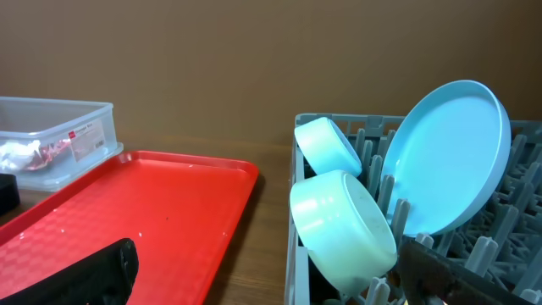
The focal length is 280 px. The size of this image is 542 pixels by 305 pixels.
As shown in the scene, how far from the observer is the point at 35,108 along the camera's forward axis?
59.2 centimetres

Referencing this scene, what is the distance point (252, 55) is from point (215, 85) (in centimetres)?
11.0

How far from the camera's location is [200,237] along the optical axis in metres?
0.360

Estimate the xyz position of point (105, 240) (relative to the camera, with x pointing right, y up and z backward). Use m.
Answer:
(-0.212, -0.115, -0.355)

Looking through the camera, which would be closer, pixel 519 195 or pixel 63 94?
pixel 519 195

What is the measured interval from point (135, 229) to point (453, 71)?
2.001 ft

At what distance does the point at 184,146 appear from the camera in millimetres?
622

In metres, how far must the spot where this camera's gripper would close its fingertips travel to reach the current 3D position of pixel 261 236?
0.282

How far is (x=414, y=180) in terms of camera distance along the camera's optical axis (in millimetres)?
364

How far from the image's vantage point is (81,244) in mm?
347

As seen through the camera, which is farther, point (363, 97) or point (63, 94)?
point (63, 94)

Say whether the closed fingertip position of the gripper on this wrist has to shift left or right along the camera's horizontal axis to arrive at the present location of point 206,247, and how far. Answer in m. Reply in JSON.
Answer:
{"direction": "left", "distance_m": 0.077}

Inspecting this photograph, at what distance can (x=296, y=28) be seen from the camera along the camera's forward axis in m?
0.539

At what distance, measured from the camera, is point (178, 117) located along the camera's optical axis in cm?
66.8

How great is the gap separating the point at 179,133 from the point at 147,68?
0.546ft

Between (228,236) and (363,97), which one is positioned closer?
(228,236)

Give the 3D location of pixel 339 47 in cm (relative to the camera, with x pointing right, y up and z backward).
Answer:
(13.9, 20.6, -53.9)

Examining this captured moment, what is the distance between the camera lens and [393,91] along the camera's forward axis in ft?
1.815

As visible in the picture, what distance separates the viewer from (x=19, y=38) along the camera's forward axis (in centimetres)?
66.0

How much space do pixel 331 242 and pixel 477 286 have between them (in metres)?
0.151

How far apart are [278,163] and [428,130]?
275 millimetres

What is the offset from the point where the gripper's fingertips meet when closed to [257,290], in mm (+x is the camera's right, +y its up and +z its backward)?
(-12, -113, -197)

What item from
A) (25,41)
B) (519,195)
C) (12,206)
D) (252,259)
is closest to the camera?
(252,259)

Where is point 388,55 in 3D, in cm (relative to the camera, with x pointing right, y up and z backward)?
(23.2, 18.6, -52.8)

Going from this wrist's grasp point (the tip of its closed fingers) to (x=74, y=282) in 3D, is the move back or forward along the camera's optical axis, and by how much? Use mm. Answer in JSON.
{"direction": "back", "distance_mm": 30}

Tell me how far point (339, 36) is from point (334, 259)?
17.87 inches

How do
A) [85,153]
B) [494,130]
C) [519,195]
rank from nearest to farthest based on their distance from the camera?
[494,130] → [519,195] → [85,153]
